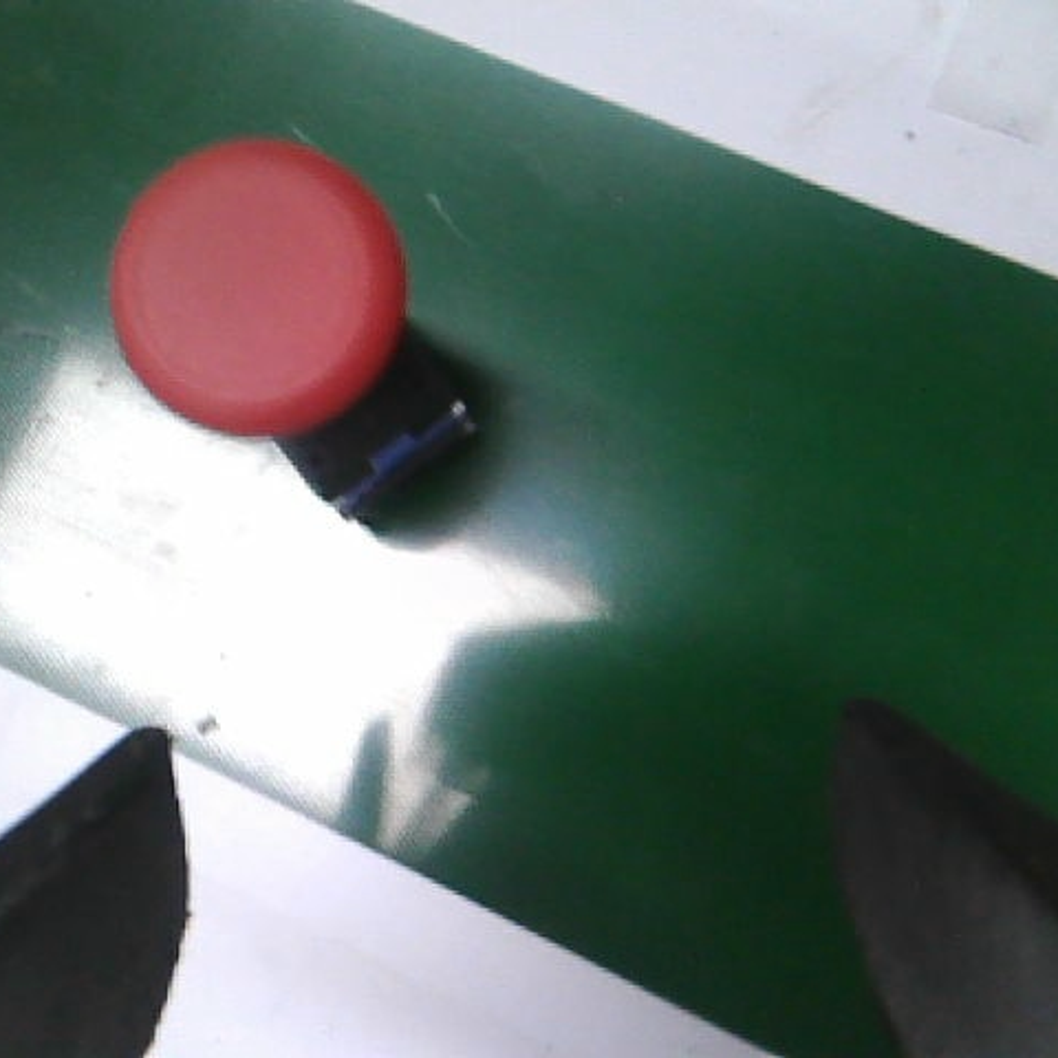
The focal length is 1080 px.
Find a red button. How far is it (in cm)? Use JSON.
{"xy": [261, 258], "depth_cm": 12.7}
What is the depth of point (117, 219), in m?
0.214
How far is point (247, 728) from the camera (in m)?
0.199
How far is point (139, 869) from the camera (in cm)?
10.2
